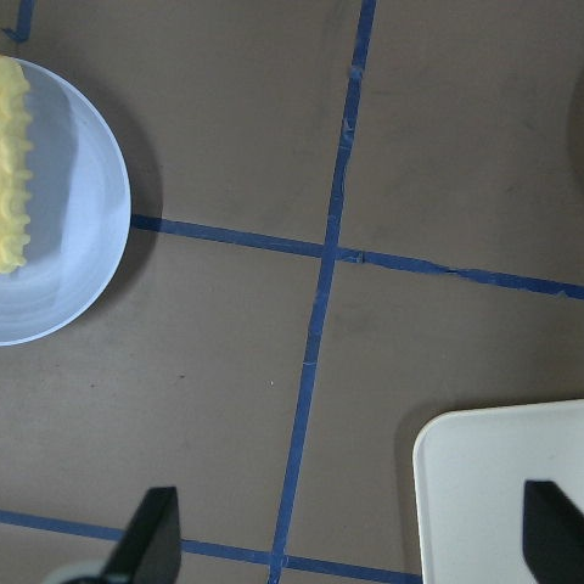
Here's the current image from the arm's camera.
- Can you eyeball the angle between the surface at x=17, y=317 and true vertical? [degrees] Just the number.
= 63
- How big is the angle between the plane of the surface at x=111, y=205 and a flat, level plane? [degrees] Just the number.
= 32
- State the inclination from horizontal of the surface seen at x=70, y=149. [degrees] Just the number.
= 8
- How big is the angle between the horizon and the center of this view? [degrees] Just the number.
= 86
